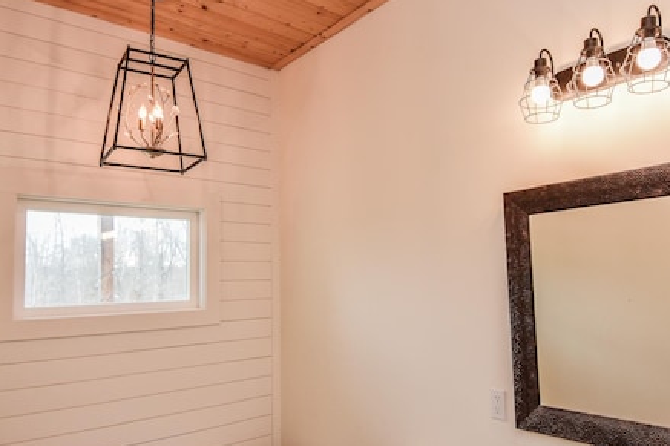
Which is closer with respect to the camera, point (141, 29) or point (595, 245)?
point (595, 245)

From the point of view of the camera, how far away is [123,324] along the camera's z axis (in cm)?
281

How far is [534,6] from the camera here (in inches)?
75.0

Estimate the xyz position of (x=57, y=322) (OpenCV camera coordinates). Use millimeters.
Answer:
(-1341, 494, 2637)

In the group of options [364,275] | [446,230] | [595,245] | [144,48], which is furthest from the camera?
[144,48]

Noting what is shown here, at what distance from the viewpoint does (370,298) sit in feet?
8.46

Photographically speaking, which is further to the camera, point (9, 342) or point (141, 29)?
point (141, 29)

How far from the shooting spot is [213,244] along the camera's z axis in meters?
3.13

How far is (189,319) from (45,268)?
0.75 m

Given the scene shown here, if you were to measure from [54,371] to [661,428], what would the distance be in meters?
2.63

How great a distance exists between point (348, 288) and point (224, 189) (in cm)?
105

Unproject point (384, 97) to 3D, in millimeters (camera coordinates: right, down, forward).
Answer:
(253, -624, 2575)

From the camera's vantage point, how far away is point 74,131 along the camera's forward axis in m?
2.82

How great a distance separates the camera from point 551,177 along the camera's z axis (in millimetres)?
1797

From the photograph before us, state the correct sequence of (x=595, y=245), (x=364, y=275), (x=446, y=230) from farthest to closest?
(x=364, y=275), (x=446, y=230), (x=595, y=245)

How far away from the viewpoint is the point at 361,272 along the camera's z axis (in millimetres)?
2647

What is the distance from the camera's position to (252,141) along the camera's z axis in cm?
338

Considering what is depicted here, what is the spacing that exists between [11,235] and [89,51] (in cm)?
104

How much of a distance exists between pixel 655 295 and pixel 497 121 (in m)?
0.89

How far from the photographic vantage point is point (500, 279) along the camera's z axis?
193 centimetres

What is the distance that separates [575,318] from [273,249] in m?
2.10

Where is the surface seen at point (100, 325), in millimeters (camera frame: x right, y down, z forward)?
(-1189, 533, 2744)

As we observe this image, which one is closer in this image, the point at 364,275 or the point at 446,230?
the point at 446,230
